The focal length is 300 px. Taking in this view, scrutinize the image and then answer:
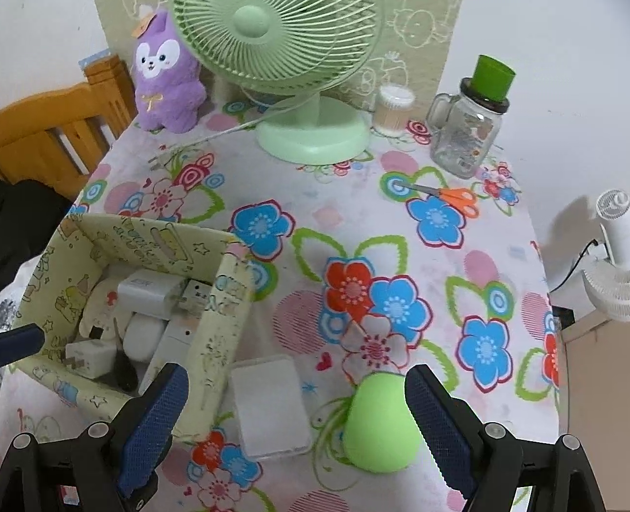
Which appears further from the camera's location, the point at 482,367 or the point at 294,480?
the point at 482,367

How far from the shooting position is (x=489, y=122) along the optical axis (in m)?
0.320

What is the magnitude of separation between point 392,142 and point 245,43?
0.930 feet

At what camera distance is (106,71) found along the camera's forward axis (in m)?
0.367

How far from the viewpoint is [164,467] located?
199mm

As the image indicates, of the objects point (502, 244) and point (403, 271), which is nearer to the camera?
point (403, 271)

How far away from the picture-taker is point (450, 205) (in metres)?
0.379

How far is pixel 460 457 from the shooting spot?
62mm

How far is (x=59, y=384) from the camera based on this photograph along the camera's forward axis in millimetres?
143

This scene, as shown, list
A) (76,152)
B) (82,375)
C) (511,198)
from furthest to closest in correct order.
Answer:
(76,152)
(511,198)
(82,375)

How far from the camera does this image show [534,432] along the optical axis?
0.736 feet

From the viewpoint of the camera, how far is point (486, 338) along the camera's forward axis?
282 mm

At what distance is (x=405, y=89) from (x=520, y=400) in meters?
0.451

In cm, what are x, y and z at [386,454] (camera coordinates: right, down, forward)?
(6.6, 17.0, 21.5)

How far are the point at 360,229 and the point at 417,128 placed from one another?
0.872 feet

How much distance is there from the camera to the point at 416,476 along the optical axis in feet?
0.685

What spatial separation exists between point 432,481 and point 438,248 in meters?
0.256

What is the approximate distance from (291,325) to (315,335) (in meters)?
0.025

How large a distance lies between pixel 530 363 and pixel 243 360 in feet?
1.038

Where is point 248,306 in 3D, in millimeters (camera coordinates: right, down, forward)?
(-61, 45, 266)

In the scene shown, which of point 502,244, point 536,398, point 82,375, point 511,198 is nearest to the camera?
point 82,375

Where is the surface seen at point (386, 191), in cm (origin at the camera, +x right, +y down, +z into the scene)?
(9.3, -8.5, 38.1)
